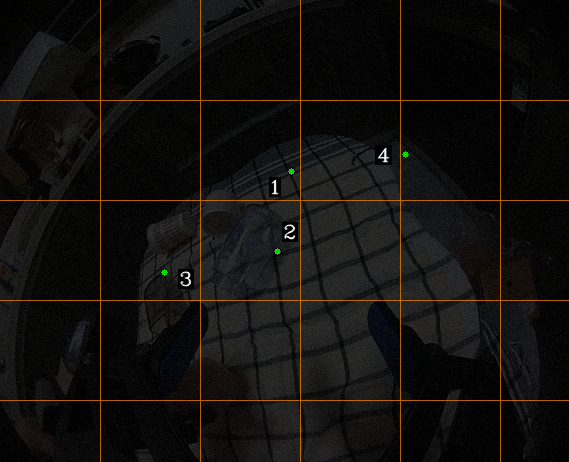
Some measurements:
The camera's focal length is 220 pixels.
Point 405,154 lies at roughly 892 mm from the camera.
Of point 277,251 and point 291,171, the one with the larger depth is point 291,171.
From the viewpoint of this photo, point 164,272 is 421 mm away.
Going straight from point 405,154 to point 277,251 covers 930 mm.
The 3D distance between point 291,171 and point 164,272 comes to 340 mm.
